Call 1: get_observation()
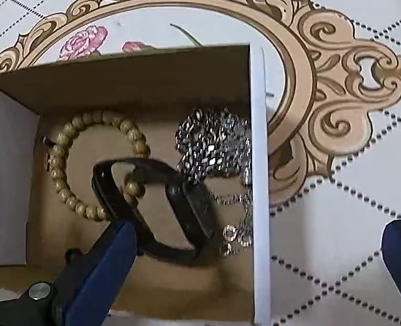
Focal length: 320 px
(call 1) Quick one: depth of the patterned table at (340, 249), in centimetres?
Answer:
About 17.4 centimetres.
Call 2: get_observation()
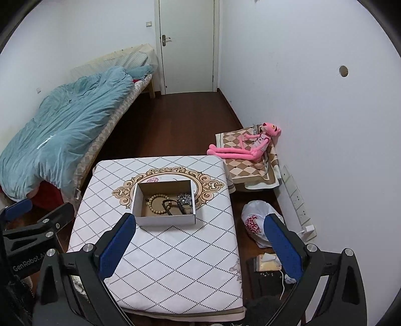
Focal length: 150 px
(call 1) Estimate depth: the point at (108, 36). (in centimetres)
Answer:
About 24.5 centimetres.
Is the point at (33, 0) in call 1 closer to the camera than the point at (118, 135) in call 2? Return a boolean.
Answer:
True
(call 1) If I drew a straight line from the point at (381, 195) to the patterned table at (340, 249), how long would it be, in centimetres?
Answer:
About 4.2 centimetres.
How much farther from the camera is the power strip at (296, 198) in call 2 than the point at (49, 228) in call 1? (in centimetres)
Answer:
47.6 centimetres.
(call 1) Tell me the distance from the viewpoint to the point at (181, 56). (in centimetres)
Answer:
About 15.2 centimetres.
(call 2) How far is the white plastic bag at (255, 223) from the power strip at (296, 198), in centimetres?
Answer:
About 26.1 centimetres.
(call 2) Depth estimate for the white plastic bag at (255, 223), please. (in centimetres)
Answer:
About 71.0 centimetres.
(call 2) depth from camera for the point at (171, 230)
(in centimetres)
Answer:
About 43.5 centimetres.
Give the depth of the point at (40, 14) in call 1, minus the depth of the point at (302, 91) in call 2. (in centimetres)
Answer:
-27.0 centimetres.
